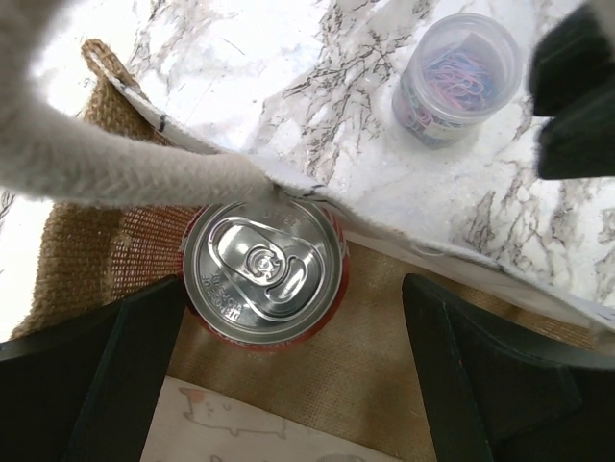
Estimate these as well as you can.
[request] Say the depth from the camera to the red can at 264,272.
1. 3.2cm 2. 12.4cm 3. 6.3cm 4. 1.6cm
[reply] 2.
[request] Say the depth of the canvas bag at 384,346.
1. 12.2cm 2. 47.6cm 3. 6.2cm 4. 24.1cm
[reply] 4.
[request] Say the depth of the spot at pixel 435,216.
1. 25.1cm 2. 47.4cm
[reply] 1.
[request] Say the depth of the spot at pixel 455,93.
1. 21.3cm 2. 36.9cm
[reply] 1.
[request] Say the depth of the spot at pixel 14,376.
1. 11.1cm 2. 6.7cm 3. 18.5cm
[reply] 2.
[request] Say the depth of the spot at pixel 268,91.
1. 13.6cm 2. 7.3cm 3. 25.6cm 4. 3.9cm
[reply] 3.
